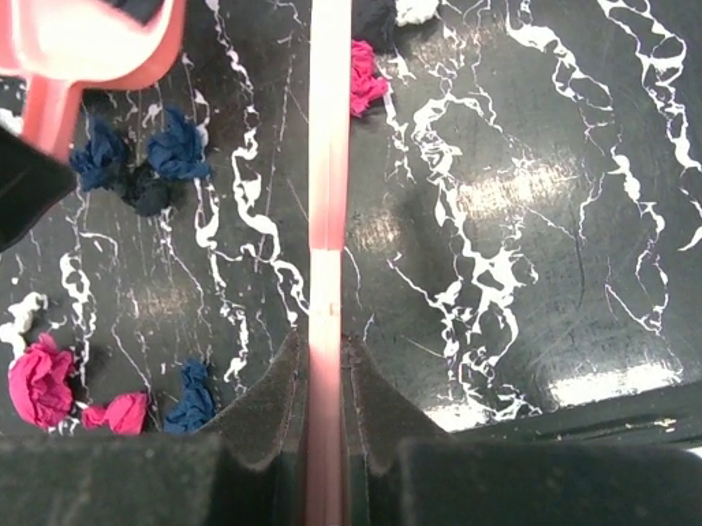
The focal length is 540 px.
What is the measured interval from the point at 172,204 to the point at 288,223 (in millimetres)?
98

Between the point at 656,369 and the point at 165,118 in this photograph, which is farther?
the point at 165,118

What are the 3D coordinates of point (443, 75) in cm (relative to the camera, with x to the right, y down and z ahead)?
(6.1, -12.5, 36.3)

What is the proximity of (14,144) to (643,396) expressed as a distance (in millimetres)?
375

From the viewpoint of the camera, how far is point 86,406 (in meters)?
0.423

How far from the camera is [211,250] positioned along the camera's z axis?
1.315ft

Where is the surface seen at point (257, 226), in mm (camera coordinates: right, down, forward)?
(-69, -27, 392)

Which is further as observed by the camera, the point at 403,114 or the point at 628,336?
the point at 403,114

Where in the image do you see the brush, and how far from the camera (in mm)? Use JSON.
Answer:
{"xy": [328, 148], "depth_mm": 127}

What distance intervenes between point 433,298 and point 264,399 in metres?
0.273

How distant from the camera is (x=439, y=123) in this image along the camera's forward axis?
36.2 cm

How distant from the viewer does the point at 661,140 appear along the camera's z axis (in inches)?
12.91

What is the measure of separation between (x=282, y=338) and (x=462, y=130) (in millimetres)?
189

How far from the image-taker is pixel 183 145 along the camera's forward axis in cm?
39.8

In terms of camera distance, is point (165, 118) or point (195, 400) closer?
point (195, 400)

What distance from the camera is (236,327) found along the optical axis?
1.288 feet

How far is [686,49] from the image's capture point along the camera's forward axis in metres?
0.327

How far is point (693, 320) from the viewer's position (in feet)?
1.046
